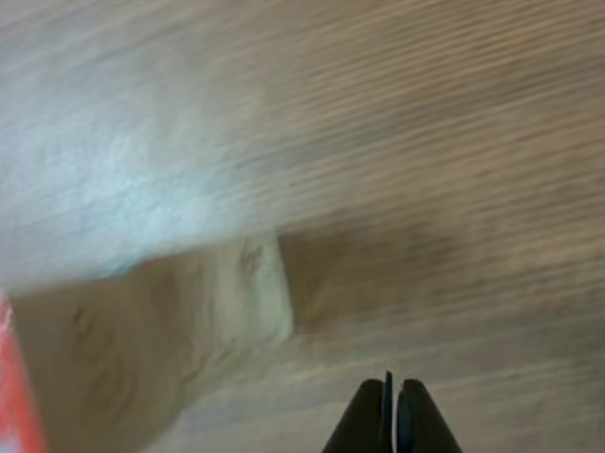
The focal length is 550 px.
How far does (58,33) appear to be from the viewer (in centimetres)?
18.0

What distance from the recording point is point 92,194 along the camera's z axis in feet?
0.594

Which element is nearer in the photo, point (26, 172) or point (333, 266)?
point (333, 266)

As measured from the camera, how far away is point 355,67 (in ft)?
0.493

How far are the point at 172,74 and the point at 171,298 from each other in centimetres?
8.3

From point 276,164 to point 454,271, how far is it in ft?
0.191

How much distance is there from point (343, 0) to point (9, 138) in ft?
0.377

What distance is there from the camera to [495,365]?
0.145 metres

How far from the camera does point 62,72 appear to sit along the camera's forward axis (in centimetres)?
18.1

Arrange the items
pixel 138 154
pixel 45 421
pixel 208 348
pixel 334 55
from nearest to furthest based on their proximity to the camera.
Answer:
pixel 45 421
pixel 208 348
pixel 334 55
pixel 138 154

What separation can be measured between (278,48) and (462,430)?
0.387 ft

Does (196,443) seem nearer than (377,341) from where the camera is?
No

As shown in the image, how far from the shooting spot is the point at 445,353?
149 mm

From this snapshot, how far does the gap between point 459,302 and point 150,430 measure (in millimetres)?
84

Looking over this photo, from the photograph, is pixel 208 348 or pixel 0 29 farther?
pixel 0 29

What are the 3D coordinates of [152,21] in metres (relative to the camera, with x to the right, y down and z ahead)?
(-0.043, -0.061, 0.170)

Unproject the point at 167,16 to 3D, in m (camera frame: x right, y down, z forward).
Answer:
(-0.039, -0.062, 0.168)

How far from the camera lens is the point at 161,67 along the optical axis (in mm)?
170

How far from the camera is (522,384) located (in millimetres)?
142

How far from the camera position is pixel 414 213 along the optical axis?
0.486ft

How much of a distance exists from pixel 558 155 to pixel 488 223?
0.083 feet

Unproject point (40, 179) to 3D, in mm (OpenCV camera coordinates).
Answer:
(-80, -15, 187)

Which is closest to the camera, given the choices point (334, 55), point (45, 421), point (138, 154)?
point (45, 421)
